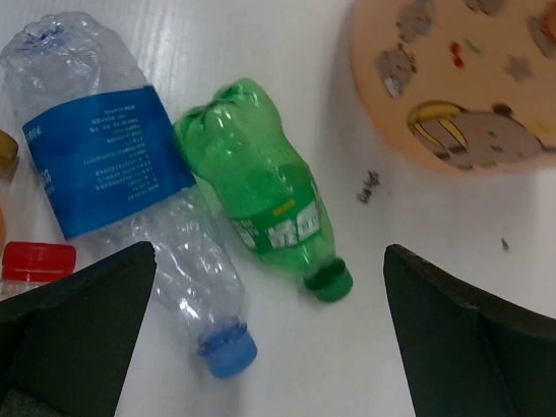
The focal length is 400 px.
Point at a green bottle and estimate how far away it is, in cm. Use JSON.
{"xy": [258, 199], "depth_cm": 22.4}
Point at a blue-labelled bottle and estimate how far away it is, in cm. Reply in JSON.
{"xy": [100, 153], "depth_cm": 19.6}
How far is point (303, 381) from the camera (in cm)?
28.3
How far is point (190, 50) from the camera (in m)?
0.270
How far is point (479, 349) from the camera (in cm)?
7.5
